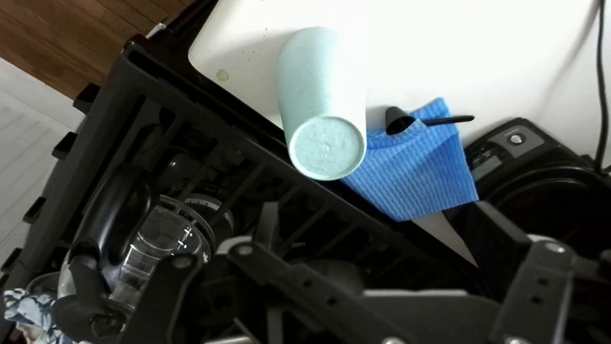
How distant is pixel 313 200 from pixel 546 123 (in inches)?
11.81

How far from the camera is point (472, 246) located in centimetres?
15.7

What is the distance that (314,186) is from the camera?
0.437 meters

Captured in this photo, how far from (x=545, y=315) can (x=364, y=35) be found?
328 mm

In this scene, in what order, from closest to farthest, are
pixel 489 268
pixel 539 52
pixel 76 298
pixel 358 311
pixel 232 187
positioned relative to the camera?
1. pixel 358 311
2. pixel 489 268
3. pixel 76 298
4. pixel 539 52
5. pixel 232 187

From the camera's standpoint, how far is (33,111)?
1.339 metres

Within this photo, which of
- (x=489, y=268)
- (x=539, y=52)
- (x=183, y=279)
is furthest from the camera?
(x=539, y=52)

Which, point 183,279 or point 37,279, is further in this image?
point 37,279

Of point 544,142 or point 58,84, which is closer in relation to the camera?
point 544,142

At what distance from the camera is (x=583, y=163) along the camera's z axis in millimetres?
386

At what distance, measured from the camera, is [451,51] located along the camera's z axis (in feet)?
1.204

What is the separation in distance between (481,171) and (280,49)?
27.4 centimetres

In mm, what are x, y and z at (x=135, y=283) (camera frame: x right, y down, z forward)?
(-243, 153, 494)

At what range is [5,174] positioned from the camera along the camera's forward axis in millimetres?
1138

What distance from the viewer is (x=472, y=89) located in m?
0.393

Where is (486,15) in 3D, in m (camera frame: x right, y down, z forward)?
(0.176, -0.157, 0.346)

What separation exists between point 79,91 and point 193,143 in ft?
4.211

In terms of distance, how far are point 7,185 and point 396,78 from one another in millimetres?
1294

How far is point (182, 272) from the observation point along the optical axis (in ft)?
0.337

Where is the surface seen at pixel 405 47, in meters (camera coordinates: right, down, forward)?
(0.101, -0.132, 0.364)

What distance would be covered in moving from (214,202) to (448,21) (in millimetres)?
366

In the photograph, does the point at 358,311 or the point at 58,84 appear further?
the point at 58,84

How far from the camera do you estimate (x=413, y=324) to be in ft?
0.279
